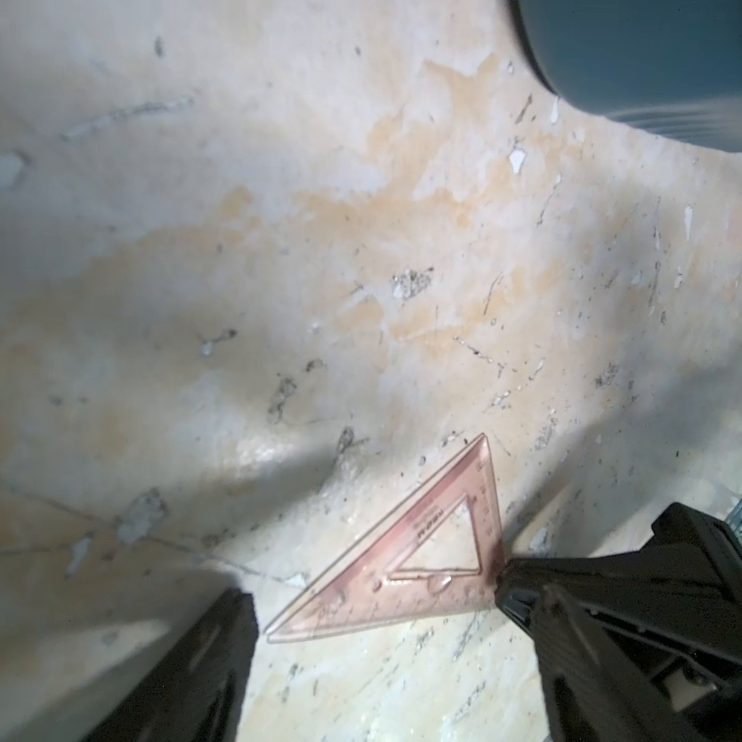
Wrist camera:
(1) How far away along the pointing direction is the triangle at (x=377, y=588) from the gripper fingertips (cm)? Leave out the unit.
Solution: 2.1
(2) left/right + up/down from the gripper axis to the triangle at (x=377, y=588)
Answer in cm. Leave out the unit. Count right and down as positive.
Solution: -0.7, 2.3
